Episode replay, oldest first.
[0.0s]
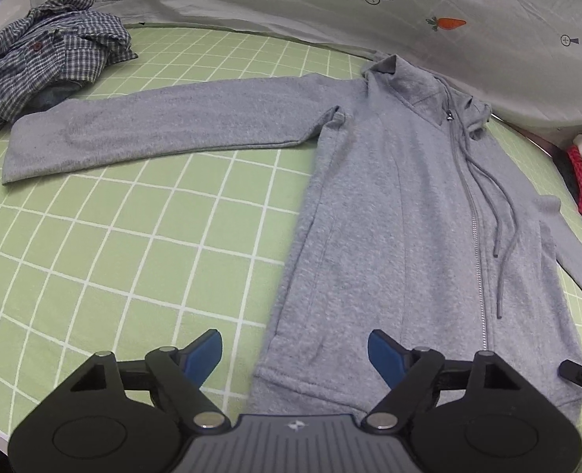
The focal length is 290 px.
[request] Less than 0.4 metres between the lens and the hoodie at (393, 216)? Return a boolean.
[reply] True
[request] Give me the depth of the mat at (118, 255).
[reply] 0.186 metres.
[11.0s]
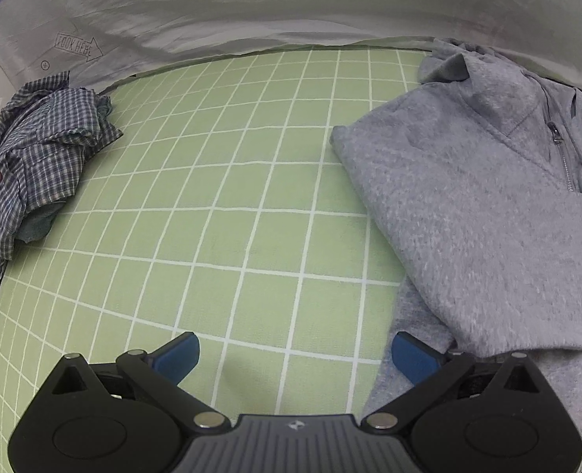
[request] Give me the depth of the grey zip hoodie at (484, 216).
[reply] 0.164 metres.
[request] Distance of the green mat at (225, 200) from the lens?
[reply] 0.221 metres.
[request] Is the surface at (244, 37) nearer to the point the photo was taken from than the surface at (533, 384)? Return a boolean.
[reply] False
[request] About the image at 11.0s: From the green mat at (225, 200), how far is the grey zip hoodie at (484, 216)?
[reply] 0.187 metres.
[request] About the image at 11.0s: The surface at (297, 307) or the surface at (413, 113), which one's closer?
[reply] The surface at (297, 307).
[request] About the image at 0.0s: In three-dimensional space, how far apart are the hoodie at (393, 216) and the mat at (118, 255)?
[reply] 0.220 metres.
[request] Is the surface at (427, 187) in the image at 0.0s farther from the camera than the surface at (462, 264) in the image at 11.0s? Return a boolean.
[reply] True
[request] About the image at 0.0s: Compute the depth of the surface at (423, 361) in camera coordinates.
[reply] 0.085 metres.
